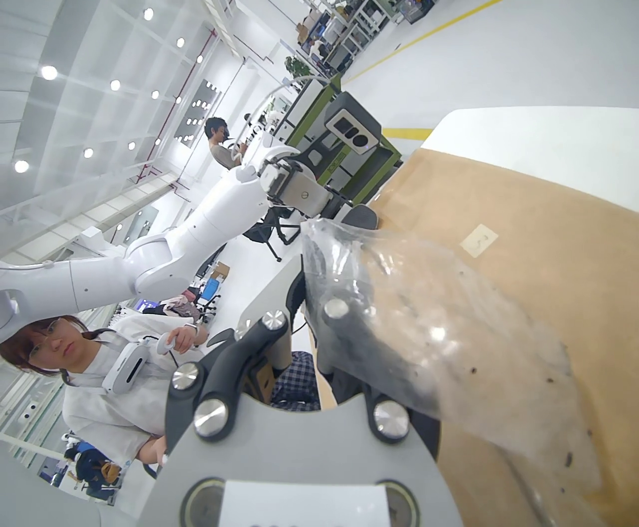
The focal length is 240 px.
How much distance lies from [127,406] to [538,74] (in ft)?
7.69

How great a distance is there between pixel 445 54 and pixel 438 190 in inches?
108.66

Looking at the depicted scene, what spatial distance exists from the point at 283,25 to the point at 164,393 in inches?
255.37

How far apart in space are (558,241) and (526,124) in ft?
1.16

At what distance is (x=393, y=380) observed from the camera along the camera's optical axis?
0.214 feet

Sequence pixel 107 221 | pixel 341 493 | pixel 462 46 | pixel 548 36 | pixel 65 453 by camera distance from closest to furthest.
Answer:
1. pixel 341 493
2. pixel 548 36
3. pixel 462 46
4. pixel 65 453
5. pixel 107 221

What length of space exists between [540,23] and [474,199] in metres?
2.21

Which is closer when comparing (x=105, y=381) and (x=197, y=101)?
(x=105, y=381)

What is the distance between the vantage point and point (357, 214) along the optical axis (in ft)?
0.90

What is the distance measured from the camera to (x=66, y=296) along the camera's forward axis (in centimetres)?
35.3

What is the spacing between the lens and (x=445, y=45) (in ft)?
6.95

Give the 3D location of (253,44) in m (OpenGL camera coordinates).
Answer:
(-1.306, 4.722, -5.104)

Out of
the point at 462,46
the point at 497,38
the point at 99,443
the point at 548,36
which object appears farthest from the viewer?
the point at 462,46

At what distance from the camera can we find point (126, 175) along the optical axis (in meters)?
5.47

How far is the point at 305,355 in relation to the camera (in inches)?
32.63

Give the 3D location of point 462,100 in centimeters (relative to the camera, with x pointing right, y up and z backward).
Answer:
(102.2, 104.4, -152.6)

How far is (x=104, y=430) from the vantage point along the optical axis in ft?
2.24

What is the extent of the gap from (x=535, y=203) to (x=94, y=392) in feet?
3.54

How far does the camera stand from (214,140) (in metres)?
2.45

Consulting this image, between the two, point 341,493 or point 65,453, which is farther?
point 65,453

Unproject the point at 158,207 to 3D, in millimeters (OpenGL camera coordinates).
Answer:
(-3734, 1139, -5703)

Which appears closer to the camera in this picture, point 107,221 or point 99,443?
point 99,443

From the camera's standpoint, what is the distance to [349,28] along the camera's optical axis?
4.27 m
